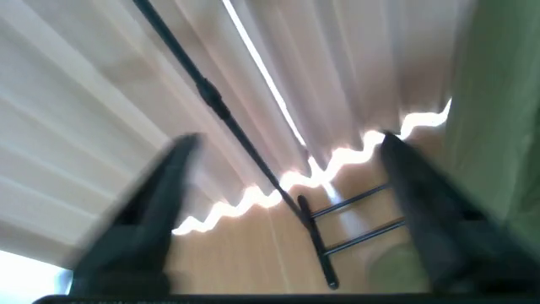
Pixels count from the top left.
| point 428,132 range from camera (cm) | 109.9 |
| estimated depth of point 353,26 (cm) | 76.2 |
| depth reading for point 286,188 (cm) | 124.1 |
